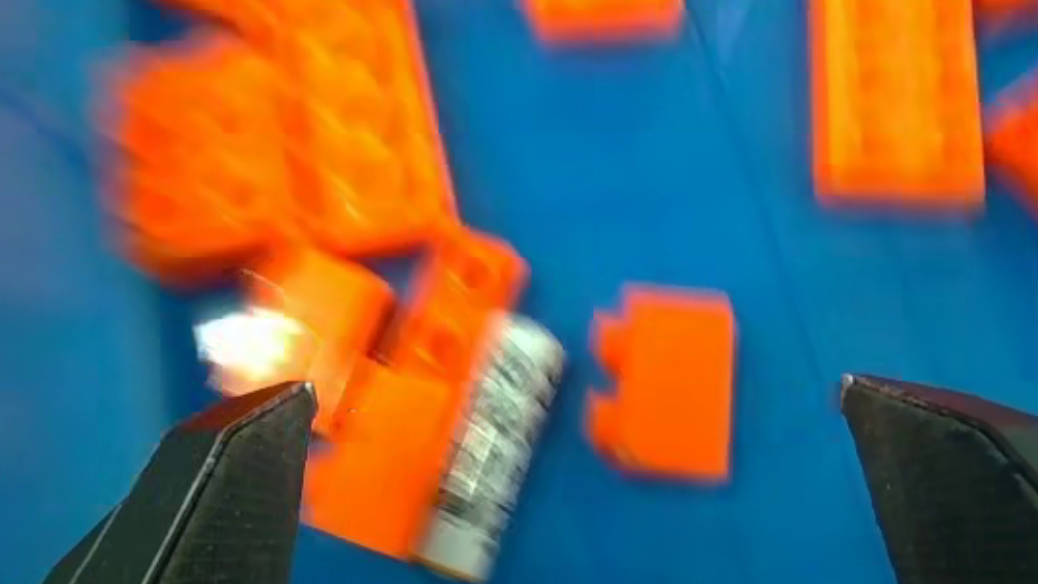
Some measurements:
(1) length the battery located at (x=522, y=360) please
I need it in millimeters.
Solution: 46 millimeters
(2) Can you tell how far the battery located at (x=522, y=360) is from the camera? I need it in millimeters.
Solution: 135 millimeters
